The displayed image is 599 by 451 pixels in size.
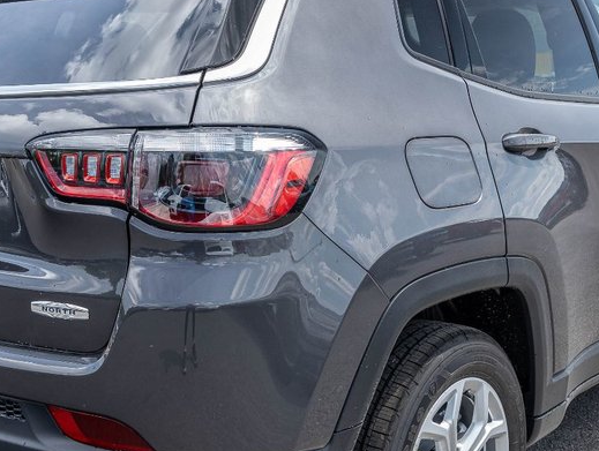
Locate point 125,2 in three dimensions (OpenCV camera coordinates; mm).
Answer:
(-410, -523, 2500)

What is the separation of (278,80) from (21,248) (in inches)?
27.1

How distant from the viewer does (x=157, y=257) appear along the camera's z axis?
2.18m

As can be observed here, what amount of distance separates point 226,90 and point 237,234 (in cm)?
31

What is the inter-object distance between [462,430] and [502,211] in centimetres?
59

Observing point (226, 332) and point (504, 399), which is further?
point (504, 399)

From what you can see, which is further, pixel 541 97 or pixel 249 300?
pixel 541 97

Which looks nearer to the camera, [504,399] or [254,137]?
[254,137]

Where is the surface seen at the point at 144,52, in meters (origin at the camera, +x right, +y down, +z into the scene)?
(-0.35, -0.39, 2.37)

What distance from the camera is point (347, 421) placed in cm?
235

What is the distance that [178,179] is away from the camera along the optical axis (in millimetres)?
2175

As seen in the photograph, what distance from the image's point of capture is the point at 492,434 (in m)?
2.80

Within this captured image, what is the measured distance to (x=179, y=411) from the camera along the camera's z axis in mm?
2183

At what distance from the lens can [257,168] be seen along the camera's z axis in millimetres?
2198

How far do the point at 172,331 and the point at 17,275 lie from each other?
430 mm

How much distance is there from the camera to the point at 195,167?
2.17 meters

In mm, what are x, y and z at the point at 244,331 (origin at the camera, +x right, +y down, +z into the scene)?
(-114, 219, 2159)

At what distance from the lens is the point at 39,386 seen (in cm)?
229

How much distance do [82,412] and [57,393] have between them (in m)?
0.07

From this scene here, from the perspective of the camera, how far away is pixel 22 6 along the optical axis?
2711 mm

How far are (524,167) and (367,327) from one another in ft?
2.73
